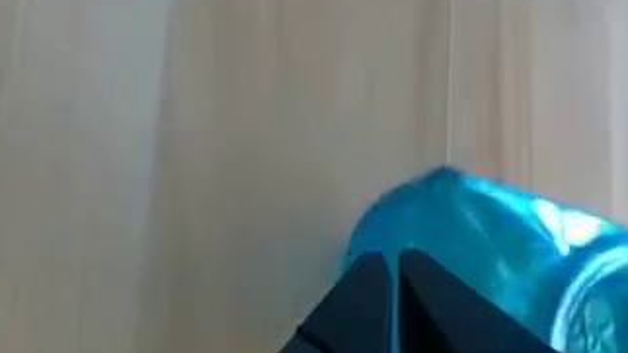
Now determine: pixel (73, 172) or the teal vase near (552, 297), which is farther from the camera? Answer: pixel (73, 172)
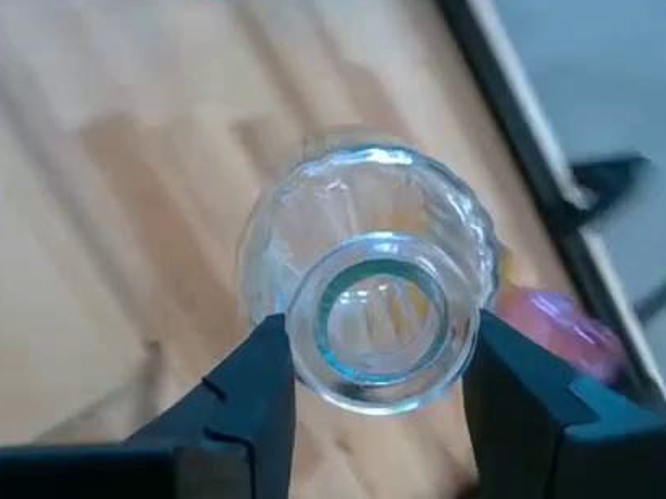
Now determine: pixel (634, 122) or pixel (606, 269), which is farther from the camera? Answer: pixel (634, 122)
